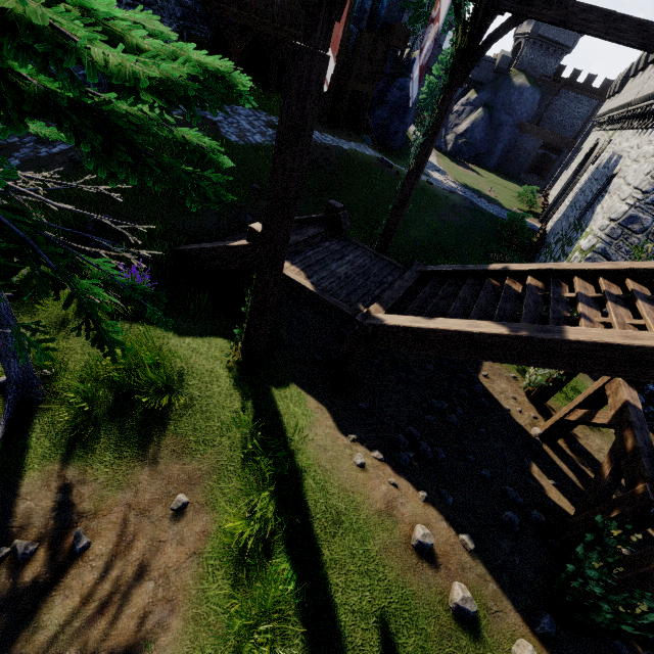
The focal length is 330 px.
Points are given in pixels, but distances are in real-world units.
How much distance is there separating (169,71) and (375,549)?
5212 mm

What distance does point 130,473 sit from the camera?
4590 mm

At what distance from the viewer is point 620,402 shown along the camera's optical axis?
6.44m

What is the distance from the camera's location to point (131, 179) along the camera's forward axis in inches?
103

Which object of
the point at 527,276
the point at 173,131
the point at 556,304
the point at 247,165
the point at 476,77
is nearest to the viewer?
the point at 173,131

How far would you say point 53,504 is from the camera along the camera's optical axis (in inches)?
167

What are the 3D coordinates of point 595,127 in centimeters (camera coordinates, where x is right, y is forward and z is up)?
(2602, 3172, 1938)

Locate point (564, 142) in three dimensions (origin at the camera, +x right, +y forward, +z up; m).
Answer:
(29.33, 40.38, 22.77)

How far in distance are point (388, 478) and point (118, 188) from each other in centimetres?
944

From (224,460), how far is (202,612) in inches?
64.5

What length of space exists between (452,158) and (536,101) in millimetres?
12995

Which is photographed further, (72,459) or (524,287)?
(524,287)

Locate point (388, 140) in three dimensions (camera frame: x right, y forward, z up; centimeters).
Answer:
(634, 3353, 1912)

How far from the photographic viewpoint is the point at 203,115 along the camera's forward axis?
1221 centimetres

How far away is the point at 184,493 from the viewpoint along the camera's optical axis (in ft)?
14.4

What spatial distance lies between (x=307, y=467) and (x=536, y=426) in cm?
725

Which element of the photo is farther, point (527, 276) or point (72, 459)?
point (527, 276)

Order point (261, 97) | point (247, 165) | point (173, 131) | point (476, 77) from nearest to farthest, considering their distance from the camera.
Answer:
point (173, 131)
point (247, 165)
point (261, 97)
point (476, 77)

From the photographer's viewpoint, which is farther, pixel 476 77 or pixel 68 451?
pixel 476 77

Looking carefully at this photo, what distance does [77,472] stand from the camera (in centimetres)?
454

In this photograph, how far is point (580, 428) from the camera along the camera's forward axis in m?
9.38

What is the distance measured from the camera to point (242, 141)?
464 inches

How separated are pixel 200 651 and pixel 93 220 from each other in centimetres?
825
